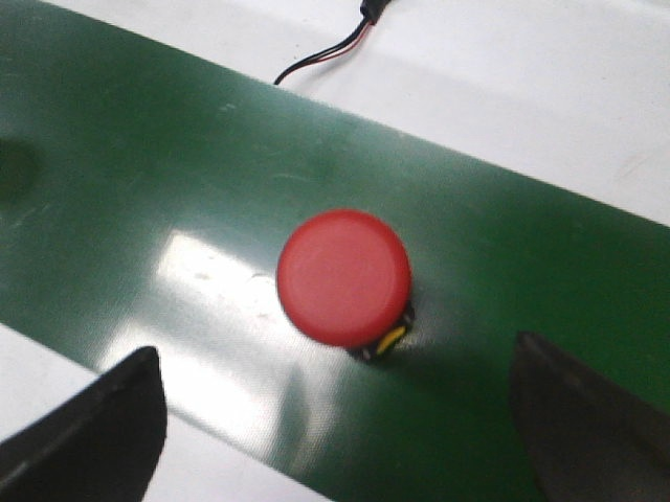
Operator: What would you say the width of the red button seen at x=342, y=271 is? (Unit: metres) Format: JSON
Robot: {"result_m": 0.032}
